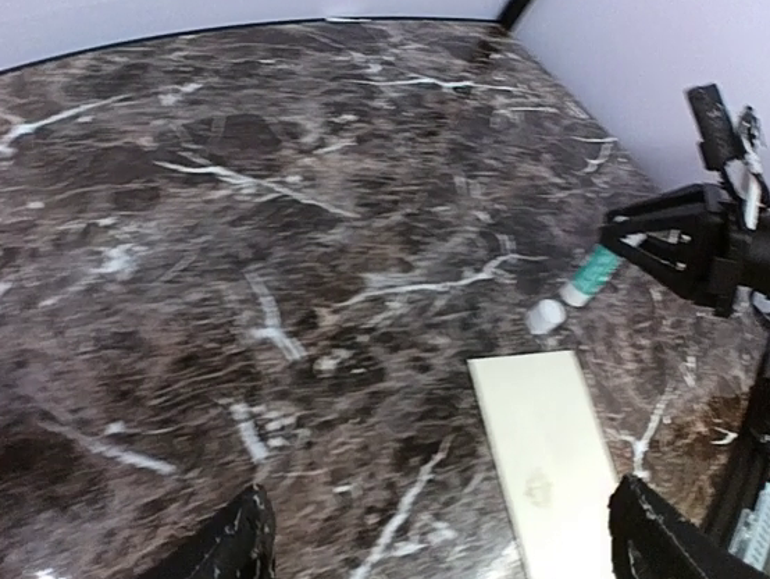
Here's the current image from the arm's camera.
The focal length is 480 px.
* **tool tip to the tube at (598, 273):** 0.296 m
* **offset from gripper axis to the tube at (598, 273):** 0.125 m to the right and 0.070 m down
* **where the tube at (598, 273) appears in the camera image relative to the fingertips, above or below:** above
